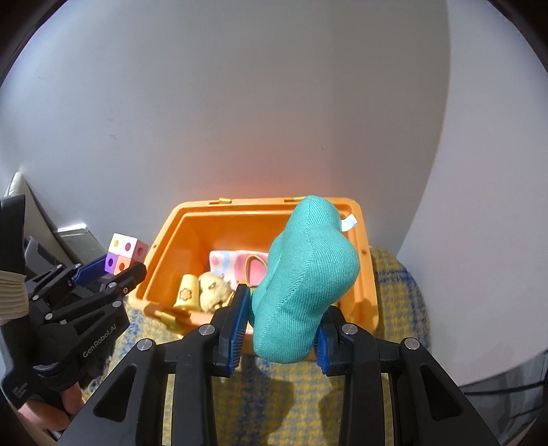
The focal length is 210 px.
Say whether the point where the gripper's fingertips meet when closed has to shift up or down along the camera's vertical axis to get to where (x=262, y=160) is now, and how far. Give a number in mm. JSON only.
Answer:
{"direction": "up", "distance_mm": 152}

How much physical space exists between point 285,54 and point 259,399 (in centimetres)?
47.7

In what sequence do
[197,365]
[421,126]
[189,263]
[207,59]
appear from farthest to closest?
1. [189,263]
2. [421,126]
3. [207,59]
4. [197,365]

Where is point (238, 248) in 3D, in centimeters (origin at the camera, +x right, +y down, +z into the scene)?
(-7.6, 2.8, 37.7)

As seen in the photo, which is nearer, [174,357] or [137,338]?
[174,357]

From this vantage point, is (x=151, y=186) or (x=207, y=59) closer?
(x=207, y=59)

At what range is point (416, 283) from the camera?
0.364 meters

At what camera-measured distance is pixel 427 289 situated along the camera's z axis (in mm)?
320

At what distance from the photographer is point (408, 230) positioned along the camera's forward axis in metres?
0.408

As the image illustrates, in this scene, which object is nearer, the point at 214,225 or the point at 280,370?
the point at 280,370

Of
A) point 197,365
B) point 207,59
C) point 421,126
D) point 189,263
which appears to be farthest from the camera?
point 189,263

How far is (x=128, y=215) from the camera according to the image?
16.29 inches

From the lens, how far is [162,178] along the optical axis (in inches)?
13.48

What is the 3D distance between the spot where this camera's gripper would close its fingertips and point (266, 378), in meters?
0.223

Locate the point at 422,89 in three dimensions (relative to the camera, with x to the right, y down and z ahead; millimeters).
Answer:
(211, -214, 202)

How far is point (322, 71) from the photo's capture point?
8.38 inches

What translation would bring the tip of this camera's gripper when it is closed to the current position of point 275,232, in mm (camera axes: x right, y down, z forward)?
(-10, -39, 207)

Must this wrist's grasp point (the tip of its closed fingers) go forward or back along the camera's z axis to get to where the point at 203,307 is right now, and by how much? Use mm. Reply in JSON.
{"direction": "forward", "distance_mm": 164}

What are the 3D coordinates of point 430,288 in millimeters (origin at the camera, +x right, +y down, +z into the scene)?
(280, 103, 311)

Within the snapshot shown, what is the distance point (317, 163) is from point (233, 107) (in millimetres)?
157

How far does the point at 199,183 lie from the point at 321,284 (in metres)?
0.343

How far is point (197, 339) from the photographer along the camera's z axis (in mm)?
68

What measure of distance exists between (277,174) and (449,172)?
0.962ft

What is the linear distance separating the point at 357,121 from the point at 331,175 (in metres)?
0.102

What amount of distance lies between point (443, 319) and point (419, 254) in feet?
0.491

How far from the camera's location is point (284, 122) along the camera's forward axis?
0.273 m

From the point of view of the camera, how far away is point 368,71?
20.2 cm
